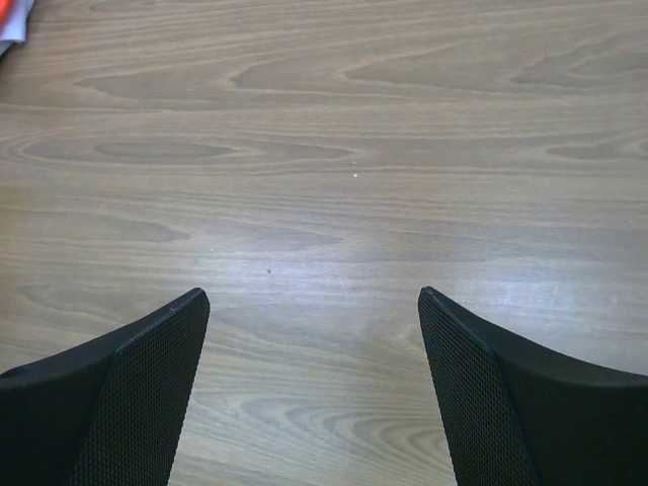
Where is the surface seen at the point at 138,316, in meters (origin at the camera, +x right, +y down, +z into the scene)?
(-0.164, 0.062, 0.344)

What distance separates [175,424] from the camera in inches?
4.67

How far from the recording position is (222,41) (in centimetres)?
38.0

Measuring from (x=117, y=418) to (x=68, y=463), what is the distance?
1.6cm

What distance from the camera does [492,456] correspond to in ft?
0.278

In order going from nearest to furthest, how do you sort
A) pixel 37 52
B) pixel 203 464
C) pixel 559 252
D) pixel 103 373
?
pixel 103 373
pixel 559 252
pixel 203 464
pixel 37 52

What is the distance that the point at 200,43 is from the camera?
1.268 feet

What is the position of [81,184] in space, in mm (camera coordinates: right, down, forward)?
(-243, -60, 390)

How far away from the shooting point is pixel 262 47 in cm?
36.6

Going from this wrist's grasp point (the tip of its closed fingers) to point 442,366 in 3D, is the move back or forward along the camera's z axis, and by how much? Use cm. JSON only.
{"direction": "back", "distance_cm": 2.7}

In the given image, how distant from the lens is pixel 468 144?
0.984 feet

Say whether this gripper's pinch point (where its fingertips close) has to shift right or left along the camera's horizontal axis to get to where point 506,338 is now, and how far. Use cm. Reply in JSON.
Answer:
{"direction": "right", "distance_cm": 4.9}

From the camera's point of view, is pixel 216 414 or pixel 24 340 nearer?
pixel 216 414

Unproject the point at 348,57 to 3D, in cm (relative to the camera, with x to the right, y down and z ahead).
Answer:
(1.9, -16.2, 34.1)

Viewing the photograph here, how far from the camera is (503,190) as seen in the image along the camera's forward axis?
0.287 meters

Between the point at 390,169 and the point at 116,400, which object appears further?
the point at 390,169

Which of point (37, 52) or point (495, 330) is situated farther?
point (37, 52)

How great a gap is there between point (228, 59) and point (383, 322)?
0.281 meters

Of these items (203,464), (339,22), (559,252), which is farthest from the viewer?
(339,22)

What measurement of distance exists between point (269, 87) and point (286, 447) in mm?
298

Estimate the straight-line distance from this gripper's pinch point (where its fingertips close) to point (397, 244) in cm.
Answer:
16.2

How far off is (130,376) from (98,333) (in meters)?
0.306

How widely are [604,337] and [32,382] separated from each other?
0.297 meters

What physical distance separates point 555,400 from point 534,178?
0.259 m

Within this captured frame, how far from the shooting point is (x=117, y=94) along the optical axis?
0.401 meters

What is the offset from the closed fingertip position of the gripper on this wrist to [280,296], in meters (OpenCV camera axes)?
(-0.030, 0.021, 0.165)

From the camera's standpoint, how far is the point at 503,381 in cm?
7.9
